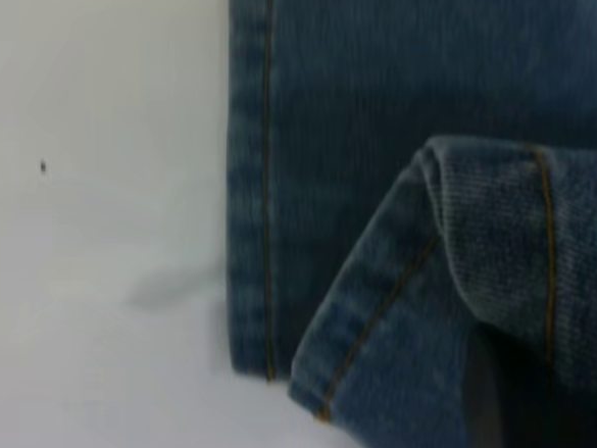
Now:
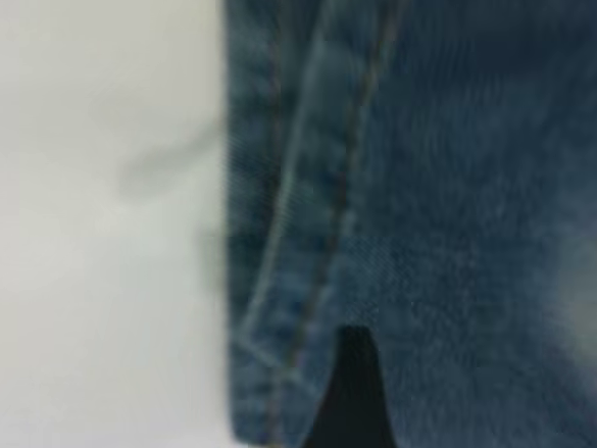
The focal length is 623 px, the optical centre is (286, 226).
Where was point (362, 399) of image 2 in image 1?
on the gripper
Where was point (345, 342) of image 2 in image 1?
on the gripper
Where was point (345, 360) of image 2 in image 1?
on the gripper
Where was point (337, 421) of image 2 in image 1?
on the gripper
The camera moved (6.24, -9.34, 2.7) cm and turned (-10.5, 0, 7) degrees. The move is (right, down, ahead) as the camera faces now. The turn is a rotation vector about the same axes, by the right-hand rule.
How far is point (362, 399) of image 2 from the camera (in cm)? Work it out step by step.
In image 1: it moves with the camera, so can't triangulate
Estimated depth ~ 9.7 cm
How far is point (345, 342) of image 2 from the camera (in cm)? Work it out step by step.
In image 1: it moves with the camera, so can't triangulate
Estimated depth ~ 11.7 cm
